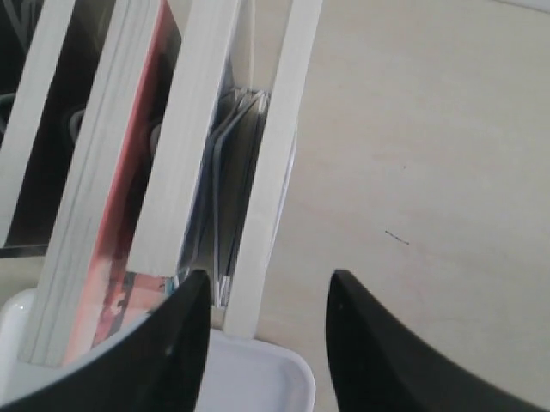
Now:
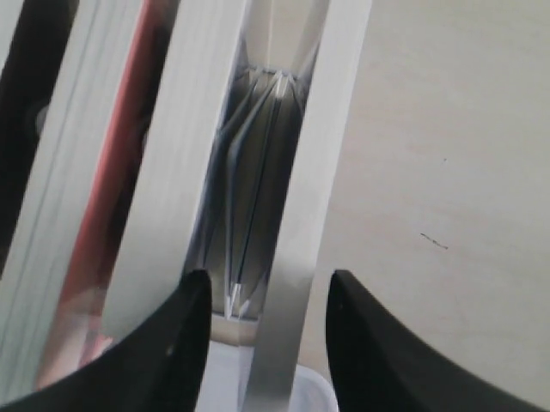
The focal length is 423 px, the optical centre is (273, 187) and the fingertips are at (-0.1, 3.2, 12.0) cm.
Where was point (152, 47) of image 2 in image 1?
[157, 70]
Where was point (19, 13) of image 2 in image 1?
[63, 39]
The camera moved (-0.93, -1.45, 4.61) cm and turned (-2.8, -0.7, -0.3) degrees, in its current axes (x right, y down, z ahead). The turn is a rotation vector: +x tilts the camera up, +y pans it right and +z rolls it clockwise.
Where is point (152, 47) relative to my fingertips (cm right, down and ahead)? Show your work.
In image 1: (157, 70)
Lens distortion: small
Without the rotation = (157, 70) rotated by (2.8, 0.7, 0.3) degrees = (162, 47)
Disparity in x = 162 - 152 = 10 px
Pixels from centre = 162 - 273 = -111 px
Depth = (focal length · move right - pixels from centre · move ahead) / disparity = (423 · (-0.93) - (-111) · 4.61) / 10 = (-393.39 - (-511.71)) / 10 = 118.32 / 10 = 11.8 cm
Right of the camera = (x - centre x) · depth / focal length = (152 - 273) · 11.8 / 423 = -3.4 cm
Down from the camera = (y - centre y) · depth / focal length = (47 - 187) · 11.8 / 423 = -3.9 cm
Offset = (right, down, depth) - fingertips = (-3.4, -3.9, 11.8) - (-0.1, 3.2, 12.0) = (-3.3, -7.1, -0.2) cm
Between the fingers? no
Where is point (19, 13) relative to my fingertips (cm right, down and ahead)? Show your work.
In image 1: (63, 39)
Lens distortion: small
Without the rotation = (63, 39) rotated by (2.8, 0.7, 0.3) degrees = (66, 15)
Disparity in x = 66 - 19 = 47 px
Pixels from centre = 66 - 273 = -207 px
Depth = (focal length · move right - pixels from centre · move ahead) / disparity = (423 · (-0.93) - (-207) · 4.61) / 47 = (-393.39 - (-954.27)) / 47 = 560.88 / 47 = 11.9 cm
Right of the camera = (x - centre x) · depth / focal length = (19 - 273) · 11.9 / 423 = -7.1 cm
Down from the camera = (y - centre y) · depth / focal length = (13 - 187) · 11.9 / 423 = -4.9 cm
Offset = (right, down, depth) - fingertips = (-7.1, -4.9, 11.9) - (-0.1, 3.2, 12.0) = (-7.0, -8.1, -0.1) cm
Between the fingers? no
